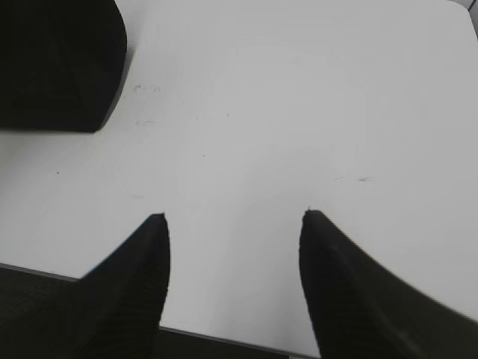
(1) In image space from the wrist cam, does the gripper go up or down toward the bag at (60, 60)?
(1) up
(2) down
Solution: 1
(2) please estimate depth for the bag at (60, 60)
(1) 12.5 centimetres
(2) 30.5 centimetres
(3) 19.5 centimetres
Solution: 2
(3) Right or left: which way to slide the gripper toward the bag at (60, 60)?
(1) right
(2) left
Solution: 2
